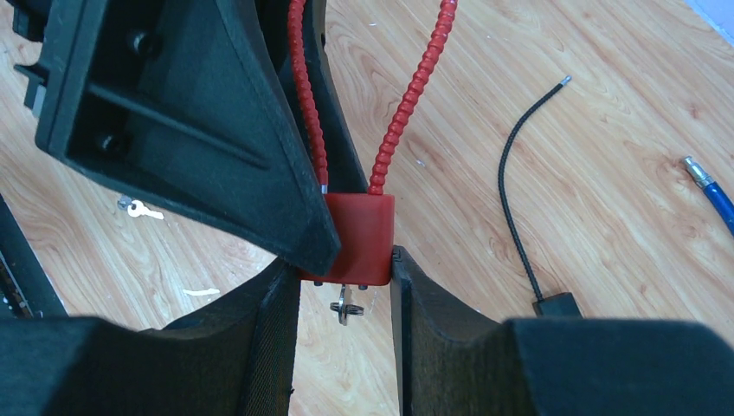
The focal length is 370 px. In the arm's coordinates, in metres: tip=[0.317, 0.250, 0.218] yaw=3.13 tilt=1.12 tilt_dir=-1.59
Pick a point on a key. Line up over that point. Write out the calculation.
Key: pixel (133, 212)
Going straight down, the gripper lands at: (348, 254)
Error right in the image ~ -0.216 m
Error up in the image ~ 0.064 m
Image right, in the arm's axes = (cos(yaw), sin(yaw)) = (cos(3.13), sin(3.13)) = (-1.000, 0.012)
Image up, in the arm's axes = (-sin(yaw), cos(yaw)) = (-0.012, -1.000)
Move = error right * image right + error up * image up = -0.216 * (-1.000, 0.012) + 0.064 * (-0.012, -1.000) = (0.215, -0.067) m
New position = tip + move = (0.317, 0.250) + (0.215, -0.067) = (0.532, 0.183) m
Length of the move = sqrt(0.215**2 + (-0.067)**2) = 0.225 m
Already lined up (within 0.02 m)? 0.225 >= 0.02, so no
